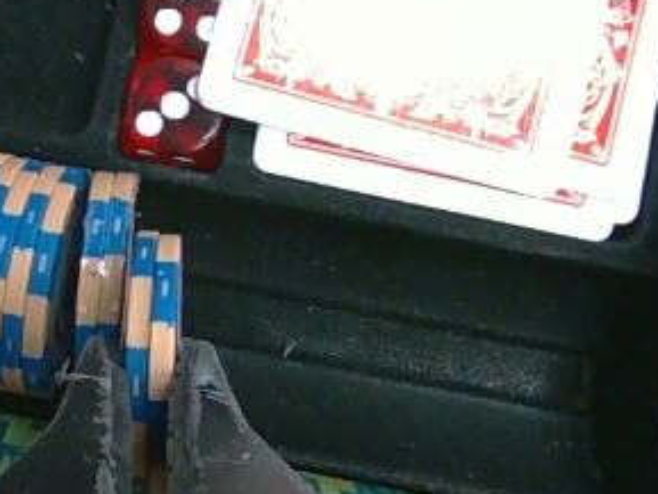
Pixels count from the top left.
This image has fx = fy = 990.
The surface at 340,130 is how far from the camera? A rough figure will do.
about 17 cm
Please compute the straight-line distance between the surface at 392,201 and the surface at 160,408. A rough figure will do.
about 6 cm
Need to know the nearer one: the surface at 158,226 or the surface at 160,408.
the surface at 160,408
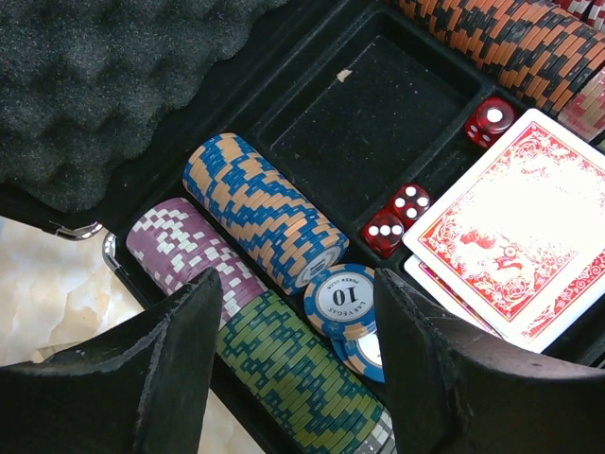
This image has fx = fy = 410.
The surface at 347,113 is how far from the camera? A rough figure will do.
about 22 cm
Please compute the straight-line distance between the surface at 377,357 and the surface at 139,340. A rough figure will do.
about 12 cm
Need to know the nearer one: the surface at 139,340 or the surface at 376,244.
the surface at 139,340
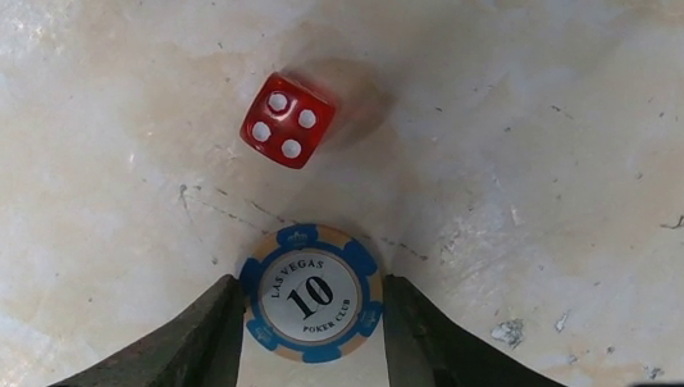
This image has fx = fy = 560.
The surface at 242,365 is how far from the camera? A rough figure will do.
about 16 cm
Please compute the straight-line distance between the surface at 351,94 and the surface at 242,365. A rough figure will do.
about 8 cm
